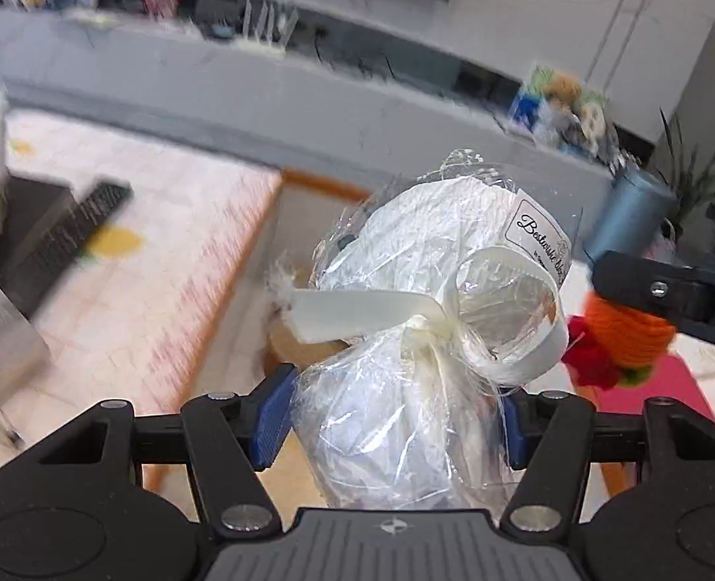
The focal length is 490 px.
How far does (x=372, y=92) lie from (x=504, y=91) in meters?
0.615

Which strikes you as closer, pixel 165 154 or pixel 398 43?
pixel 165 154

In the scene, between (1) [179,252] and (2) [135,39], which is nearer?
(1) [179,252]

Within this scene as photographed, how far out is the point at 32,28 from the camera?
57.38 inches

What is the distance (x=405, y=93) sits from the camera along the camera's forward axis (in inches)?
67.81

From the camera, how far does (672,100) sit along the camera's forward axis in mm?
1797

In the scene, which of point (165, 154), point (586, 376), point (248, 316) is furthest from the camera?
point (165, 154)

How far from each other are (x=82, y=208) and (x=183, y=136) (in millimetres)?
1307

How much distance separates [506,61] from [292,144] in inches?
36.39

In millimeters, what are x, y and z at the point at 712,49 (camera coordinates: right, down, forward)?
(1639, -1103, 1641)

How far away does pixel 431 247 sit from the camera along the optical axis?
139 millimetres

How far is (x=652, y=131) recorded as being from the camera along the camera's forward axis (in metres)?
1.899

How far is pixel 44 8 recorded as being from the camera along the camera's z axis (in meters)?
1.459

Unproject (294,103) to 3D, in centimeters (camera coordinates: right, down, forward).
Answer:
(-23.3, -66.6, 167.1)

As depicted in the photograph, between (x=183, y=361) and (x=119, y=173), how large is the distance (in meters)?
0.290

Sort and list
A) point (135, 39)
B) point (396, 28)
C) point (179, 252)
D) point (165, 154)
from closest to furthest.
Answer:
point (179, 252), point (165, 154), point (135, 39), point (396, 28)

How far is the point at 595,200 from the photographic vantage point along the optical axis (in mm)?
1840

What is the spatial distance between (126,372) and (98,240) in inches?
6.34

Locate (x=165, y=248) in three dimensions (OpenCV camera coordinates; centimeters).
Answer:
(-18.1, -3.7, 43.7)

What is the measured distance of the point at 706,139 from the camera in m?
1.903

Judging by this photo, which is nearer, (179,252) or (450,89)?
(179,252)

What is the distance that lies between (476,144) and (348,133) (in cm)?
47.7

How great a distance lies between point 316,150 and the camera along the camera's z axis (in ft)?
5.830
